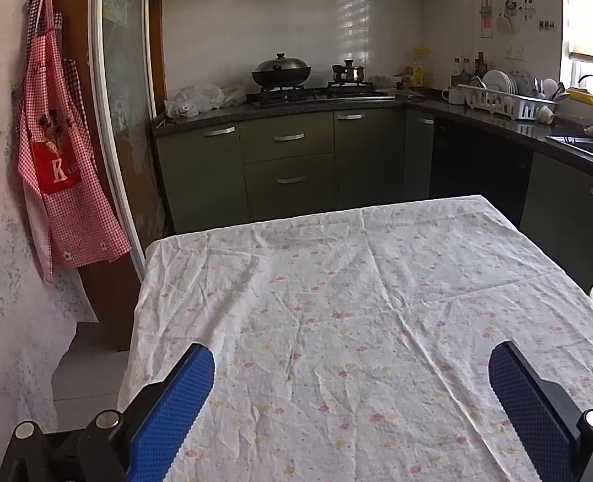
The surface at <470, 276> appears at a camera distance of 0.43 m.
Of the two, the surface at <193, 105> and the surface at <92, 363>, the farther is the surface at <193, 105>.
In this image, the depth of the surface at <409, 149> is roughly 1.70 m.
Measured point to point, the surface at <102, 395> and the surface at <318, 46> are 2.19 m apart.
distance from the surface at <193, 105> to the surface at <409, 149> is roughly 1.18 m
Relative to the camera, the surface at <556, 4> sits at a depth of 0.97 m.
The range offset of the surface at <318, 46> beyond the surface at <102, 395> is 0.79 m.
